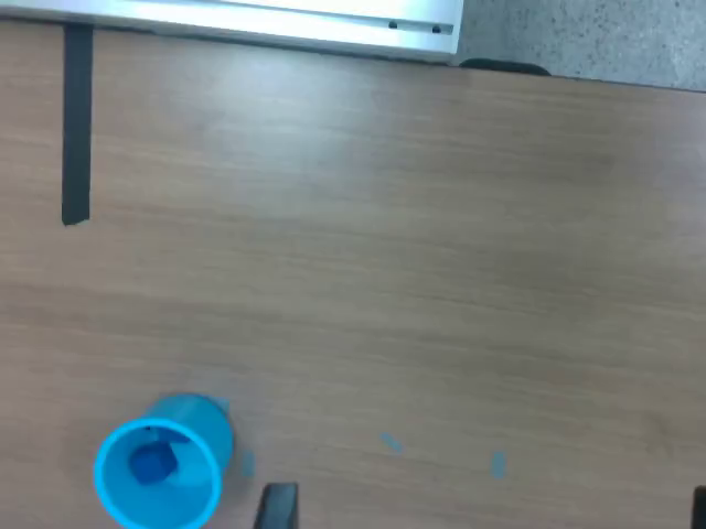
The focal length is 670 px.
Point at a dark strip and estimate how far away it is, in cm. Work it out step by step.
Position in the image: (76, 123)
Opposite edges: (63, 124), (92, 125)
Span in pixels = sqrt((92 - 63)**2 + (125 - 124)**2) = 29 px
Real span ~ 2.3 cm
Distance = focal length * real span / span in pixels = 670 * 2.3 / 29 = 53.1 cm
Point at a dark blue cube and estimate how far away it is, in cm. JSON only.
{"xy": [152, 464], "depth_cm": 56.3}
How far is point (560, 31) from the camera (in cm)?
127.8
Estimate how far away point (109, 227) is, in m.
0.560
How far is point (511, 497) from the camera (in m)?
0.584
